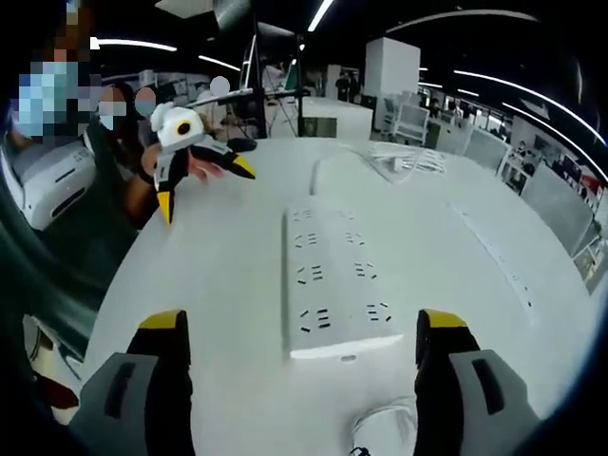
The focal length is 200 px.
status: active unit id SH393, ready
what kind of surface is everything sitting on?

a white tabletop

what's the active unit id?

the active unit id is SH393.

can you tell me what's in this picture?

a white power strip with several outlets lies on a white table in an office-like room, with gripper jaws at the bottom edge and another gripper with yellow tips on the left.

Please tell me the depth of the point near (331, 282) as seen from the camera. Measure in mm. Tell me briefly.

Approximately 168 mm.

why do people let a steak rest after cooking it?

resting lets the juices settle back into the meat so fewer run out when you cut it.

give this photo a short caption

grippers around a power strip on a table

